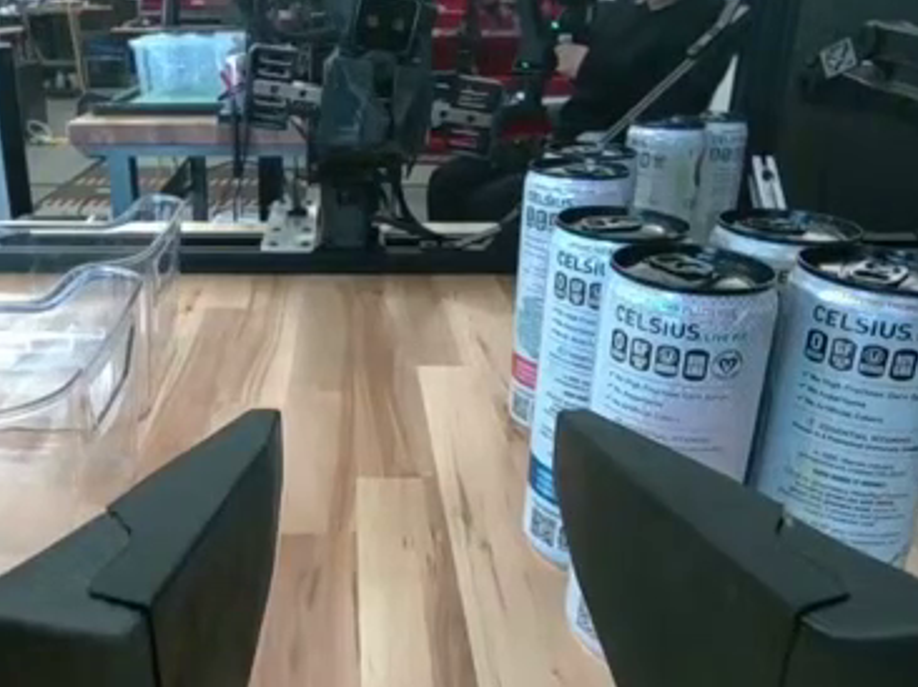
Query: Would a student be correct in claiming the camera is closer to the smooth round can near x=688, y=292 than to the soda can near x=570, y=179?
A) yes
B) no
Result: A)
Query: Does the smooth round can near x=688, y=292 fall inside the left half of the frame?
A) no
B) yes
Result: A)
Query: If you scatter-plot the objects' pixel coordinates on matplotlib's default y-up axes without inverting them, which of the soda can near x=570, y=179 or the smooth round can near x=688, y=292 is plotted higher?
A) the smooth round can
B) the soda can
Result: A)
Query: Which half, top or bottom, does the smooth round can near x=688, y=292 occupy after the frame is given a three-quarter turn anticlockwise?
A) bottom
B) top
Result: A)
